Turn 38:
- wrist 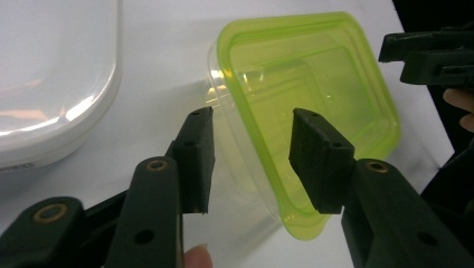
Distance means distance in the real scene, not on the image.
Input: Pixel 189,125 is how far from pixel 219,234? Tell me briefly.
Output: Approximately 8.1cm.
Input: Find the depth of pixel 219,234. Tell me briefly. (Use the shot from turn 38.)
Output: Approximately 14.4cm.
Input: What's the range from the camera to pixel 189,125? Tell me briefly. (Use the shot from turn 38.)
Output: Roughly 9.3cm.
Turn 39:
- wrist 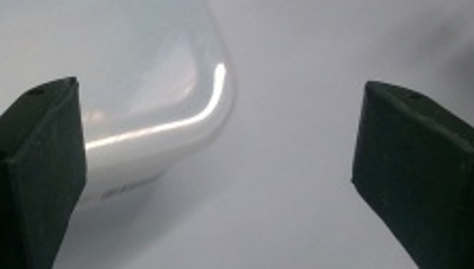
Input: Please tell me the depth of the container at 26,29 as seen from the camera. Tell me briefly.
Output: 13.5cm from the camera.
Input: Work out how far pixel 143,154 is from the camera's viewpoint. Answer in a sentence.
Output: The depth is 14.1cm.
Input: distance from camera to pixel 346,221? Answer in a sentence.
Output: It's roughly 24.4cm from the lens.
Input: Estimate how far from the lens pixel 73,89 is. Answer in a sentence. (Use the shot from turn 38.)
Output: Its depth is about 6.2cm.
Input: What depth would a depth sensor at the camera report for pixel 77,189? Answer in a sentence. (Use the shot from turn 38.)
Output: That's 11.1cm.
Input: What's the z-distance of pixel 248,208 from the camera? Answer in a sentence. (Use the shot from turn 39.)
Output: It's about 22.0cm away.
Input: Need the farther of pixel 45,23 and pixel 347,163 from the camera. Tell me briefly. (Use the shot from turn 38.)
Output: Farther: pixel 45,23
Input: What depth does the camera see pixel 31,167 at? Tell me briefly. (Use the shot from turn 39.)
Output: Estimated at 7.4cm.
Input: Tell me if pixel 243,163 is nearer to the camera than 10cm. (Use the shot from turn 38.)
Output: no
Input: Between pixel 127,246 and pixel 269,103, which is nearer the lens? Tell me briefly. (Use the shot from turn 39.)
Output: Pixel 127,246, I think.
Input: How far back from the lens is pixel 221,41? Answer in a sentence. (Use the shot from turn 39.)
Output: It's roughly 16.8cm from the lens.
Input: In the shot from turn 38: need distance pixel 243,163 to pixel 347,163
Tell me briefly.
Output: Best guess: 9.2cm.
